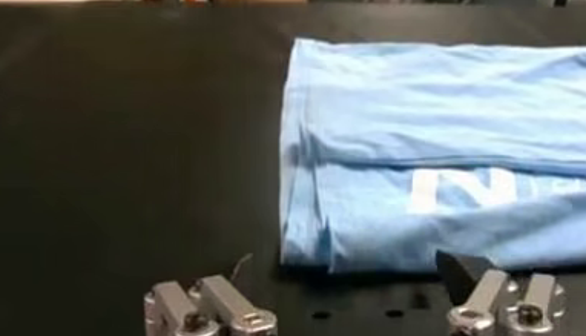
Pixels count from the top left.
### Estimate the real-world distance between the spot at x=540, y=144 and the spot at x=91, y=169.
11.5 in.

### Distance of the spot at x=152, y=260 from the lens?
10.1 in.

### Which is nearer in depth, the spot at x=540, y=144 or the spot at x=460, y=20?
The spot at x=540, y=144.

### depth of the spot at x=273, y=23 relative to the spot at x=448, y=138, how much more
7.5 in.

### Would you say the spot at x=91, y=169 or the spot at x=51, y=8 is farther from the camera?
The spot at x=51, y=8.

